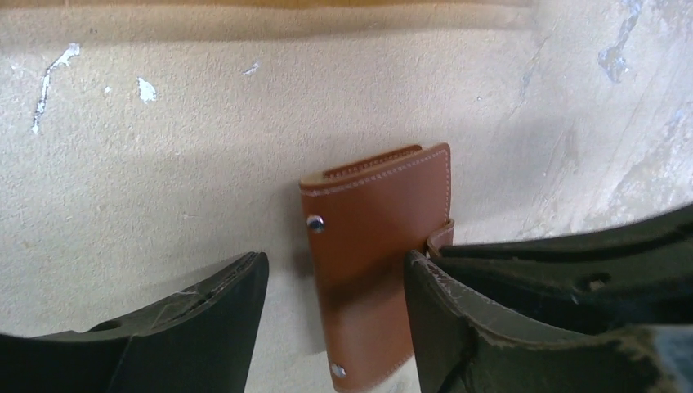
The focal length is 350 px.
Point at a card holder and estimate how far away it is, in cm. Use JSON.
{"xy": [376, 201], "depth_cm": 14.2}
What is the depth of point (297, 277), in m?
0.164
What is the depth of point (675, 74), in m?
0.266
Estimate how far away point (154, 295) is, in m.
0.137
